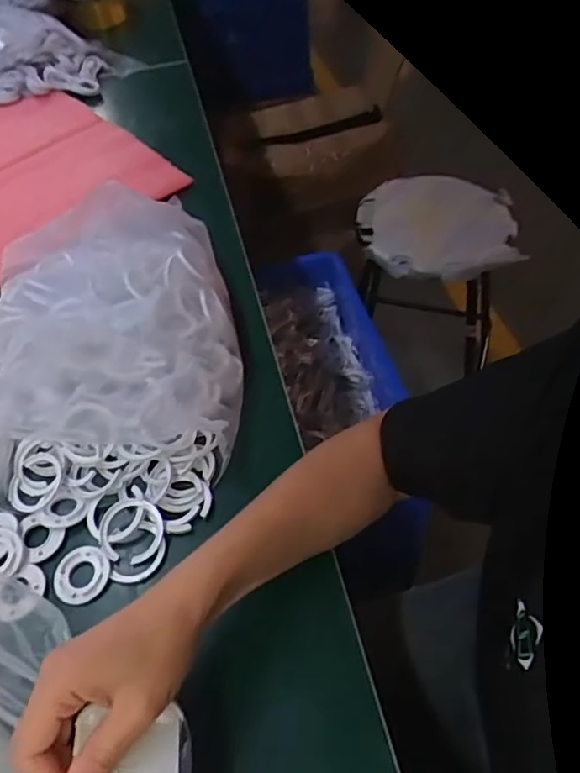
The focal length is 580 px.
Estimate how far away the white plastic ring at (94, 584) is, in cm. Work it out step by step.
Endpoints: (81, 546), (81, 605)
Physical size ≈ 4.7 cm
Size in pixels = 605 − 546 = 59 px
Distance = focal length × physical size / size in pixels = 580 × 4.7 / 59 = 46.2 cm
